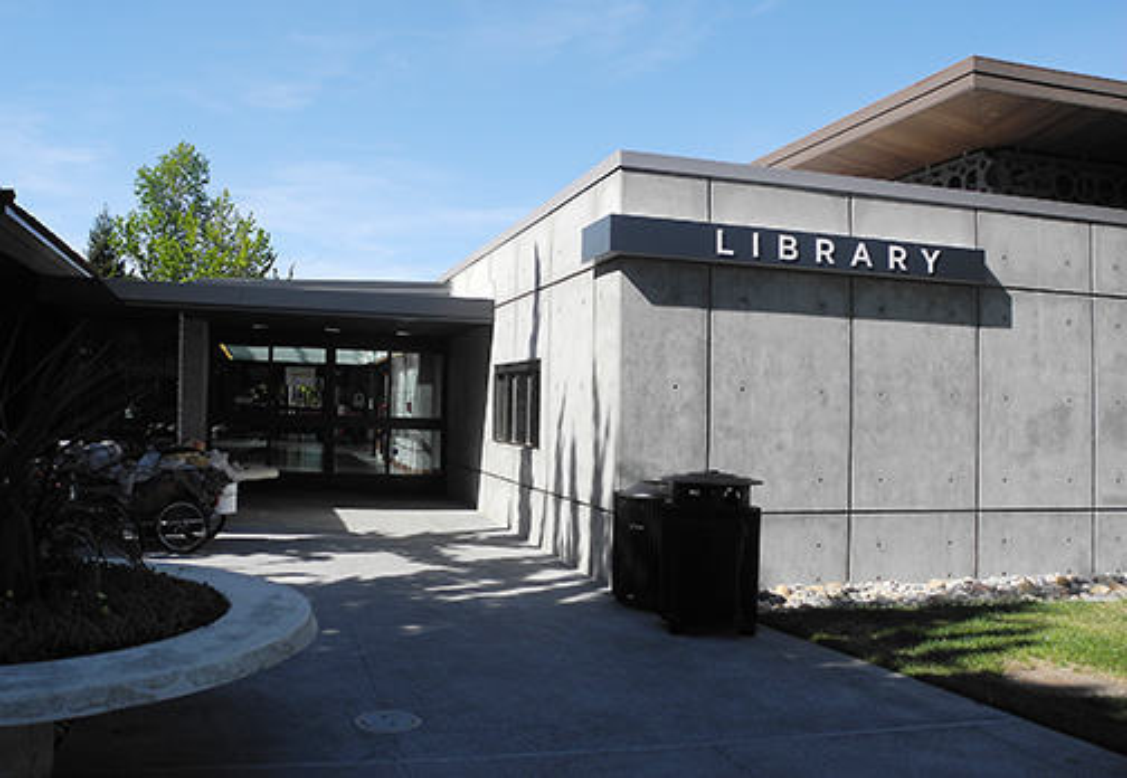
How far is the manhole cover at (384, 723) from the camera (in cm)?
555.1
